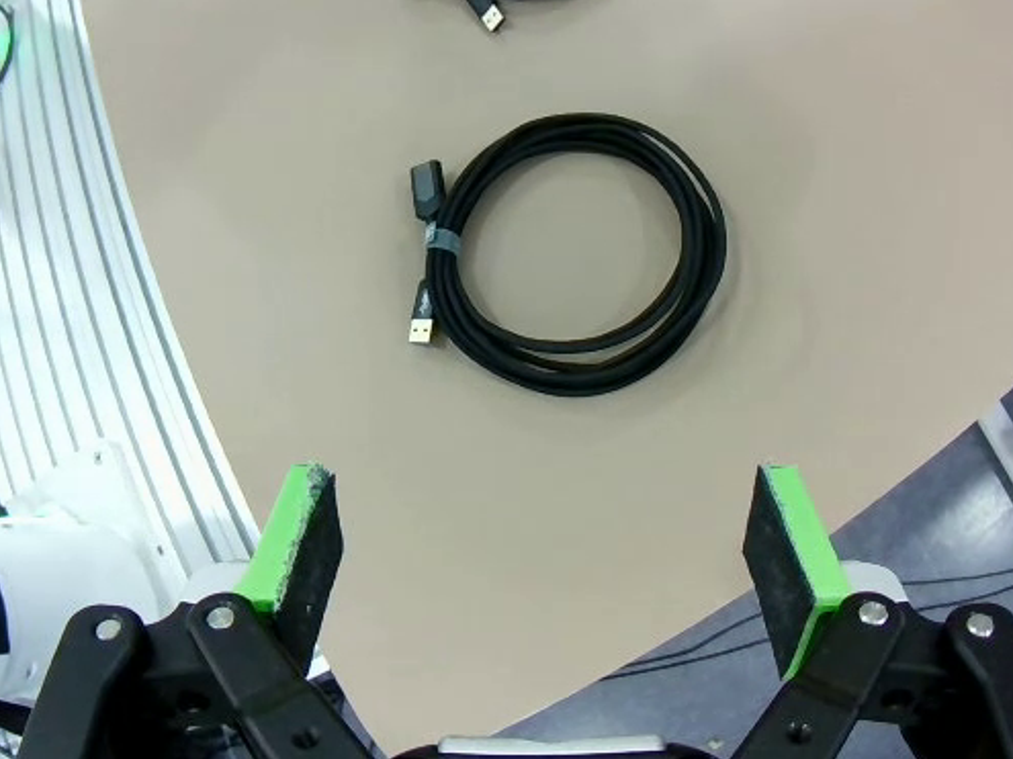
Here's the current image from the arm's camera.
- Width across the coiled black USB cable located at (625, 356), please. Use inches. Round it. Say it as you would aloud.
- Six inches.
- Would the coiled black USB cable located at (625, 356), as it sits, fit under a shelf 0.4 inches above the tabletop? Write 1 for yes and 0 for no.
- 0
